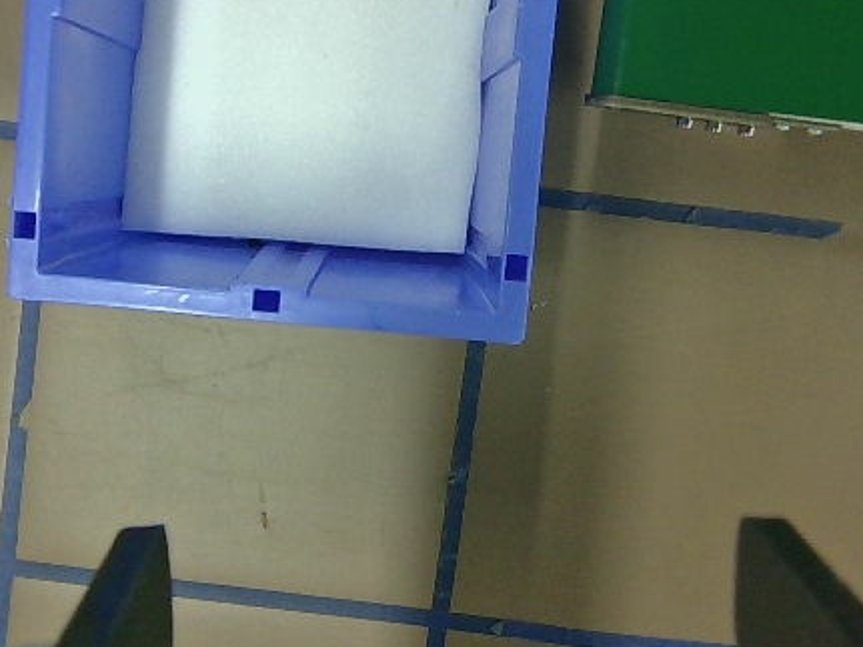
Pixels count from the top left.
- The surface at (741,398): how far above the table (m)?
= 0.000
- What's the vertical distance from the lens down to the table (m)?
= 0.491
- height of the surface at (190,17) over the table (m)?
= 0.037
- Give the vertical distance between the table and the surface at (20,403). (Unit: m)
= 0.000
